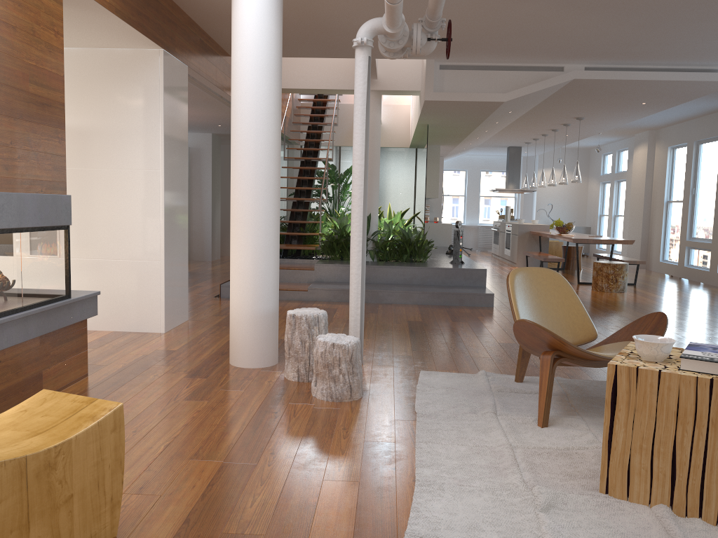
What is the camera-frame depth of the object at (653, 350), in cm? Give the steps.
Edges: (632, 337), (674, 343)
Real size across the view ~ 16.3 cm
Size in the image = sqrt((674 - 632)**2 + (343 - 337)**2) = 42 px
Focal length ~ 620 px
Distance from the camera = focal length * real size / size in the image = 620 * 16.3 / 42 = 240.6 cm
